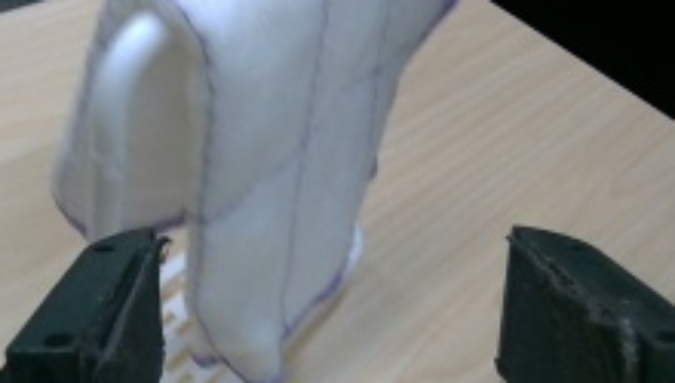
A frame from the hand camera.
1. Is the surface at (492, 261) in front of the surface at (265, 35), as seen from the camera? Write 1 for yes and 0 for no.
0
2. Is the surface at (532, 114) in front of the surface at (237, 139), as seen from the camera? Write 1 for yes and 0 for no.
0
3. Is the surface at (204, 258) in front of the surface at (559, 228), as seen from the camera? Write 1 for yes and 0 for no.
1
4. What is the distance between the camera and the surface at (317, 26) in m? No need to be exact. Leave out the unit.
0.17
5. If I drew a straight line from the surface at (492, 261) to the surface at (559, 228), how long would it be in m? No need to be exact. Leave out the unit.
0.06
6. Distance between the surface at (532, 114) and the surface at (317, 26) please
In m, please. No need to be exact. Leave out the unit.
0.35
